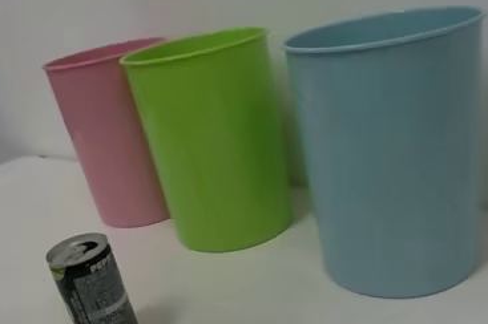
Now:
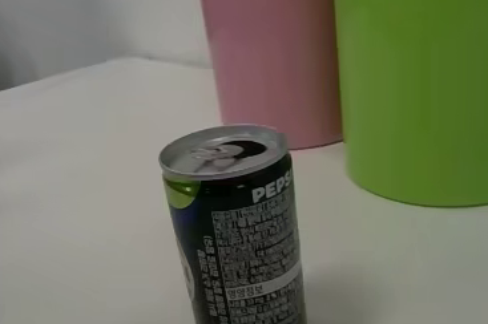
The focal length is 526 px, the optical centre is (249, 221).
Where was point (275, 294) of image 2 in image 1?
[113, 313]
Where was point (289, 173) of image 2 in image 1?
[109, 255]
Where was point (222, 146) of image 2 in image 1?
[77, 247]
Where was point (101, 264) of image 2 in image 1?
[24, 319]
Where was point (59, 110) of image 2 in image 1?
out of view
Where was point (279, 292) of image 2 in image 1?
[115, 312]
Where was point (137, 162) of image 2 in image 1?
[40, 248]
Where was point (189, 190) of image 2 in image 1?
[61, 271]
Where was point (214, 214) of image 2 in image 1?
[74, 280]
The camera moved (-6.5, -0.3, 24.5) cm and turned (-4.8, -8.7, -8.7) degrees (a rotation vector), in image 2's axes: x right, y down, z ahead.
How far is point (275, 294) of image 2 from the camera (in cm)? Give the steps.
Match in image 1: (113, 313)
Lens distortion: small
With the camera's turn undone = (113, 313) rotated by (4.8, 8.7, 8.7) degrees = (188, 251)
Parallax in x = 188 − 275 = -87 px
Pixels from centre = 188 − 249 = -61 px
Depth = (focal length × move right − pixels from centre × move ahead) ÷ parallax = (526 × (-6.5) − (-61) × 24.5) ÷ (-87) = (-3419 − (-1494.5)) ÷ (-87) = -1924.5 ÷ (-87) = 22.1 cm
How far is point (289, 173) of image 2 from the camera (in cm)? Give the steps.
Match in image 1: (109, 255)
Lens distortion: small
With the camera's turn undone = (109, 255) rotated by (4.8, 8.7, 8.7) degrees = (192, 196)
Parallax in x = 192 − 289 = -97 px
Pixels from centre = 192 − 249 = -57 px
Depth = (focal length × move right − pixels from centre × move ahead) ÷ parallax = (526 × (-6.5) − (-57) × 24.5) ÷ (-97) = (-3419 − (-1396.5)) ÷ (-97) = -2022.5 ÷ (-97) = 20.9 cm
